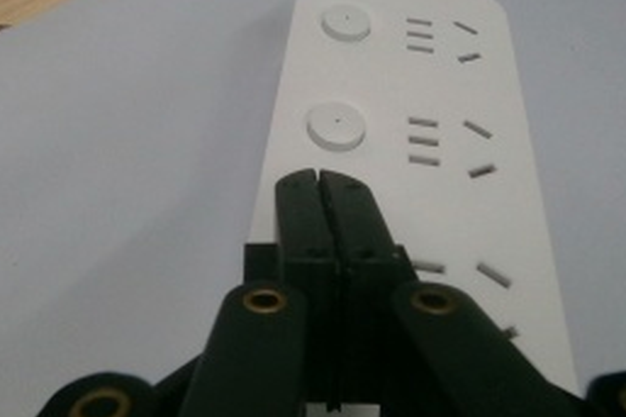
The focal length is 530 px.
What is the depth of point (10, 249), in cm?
14.3
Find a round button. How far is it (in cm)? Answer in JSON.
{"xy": [337, 128], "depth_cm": 13.0}
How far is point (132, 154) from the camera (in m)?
0.164
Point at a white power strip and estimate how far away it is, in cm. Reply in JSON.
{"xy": [400, 108], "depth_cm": 13.8}
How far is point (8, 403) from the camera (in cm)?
12.0
